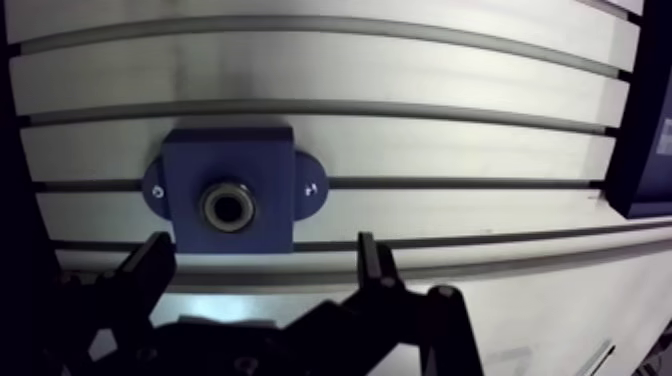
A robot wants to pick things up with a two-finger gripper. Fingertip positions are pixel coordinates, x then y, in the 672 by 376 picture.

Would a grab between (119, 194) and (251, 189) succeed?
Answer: No

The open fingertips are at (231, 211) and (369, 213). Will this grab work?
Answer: No

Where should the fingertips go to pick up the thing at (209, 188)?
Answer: [[163, 188], [305, 187]]

